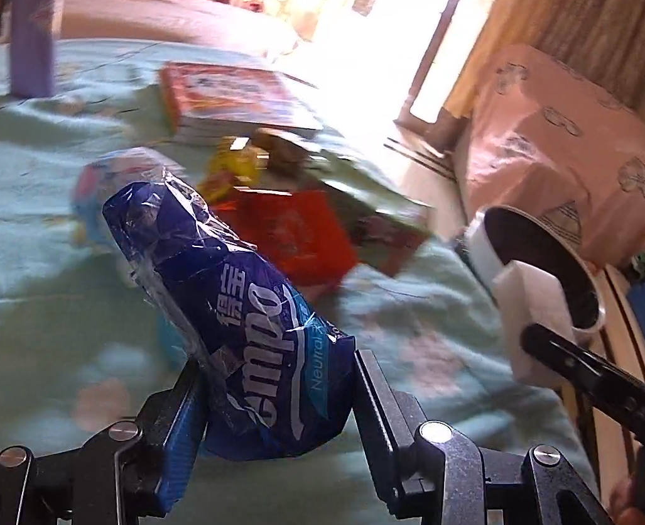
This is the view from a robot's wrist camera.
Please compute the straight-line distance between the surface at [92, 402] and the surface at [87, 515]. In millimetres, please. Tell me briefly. The Euclidean distance from the surface at [92, 402] to the surface at [87, 515] measures 138mm.
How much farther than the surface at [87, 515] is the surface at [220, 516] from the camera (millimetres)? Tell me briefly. From the camera, the surface at [220, 516] is more distant than the surface at [87, 515] by 99mm.
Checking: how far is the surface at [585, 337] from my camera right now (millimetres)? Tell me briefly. Looking through the camera, the surface at [585, 337] is about 333mm away.
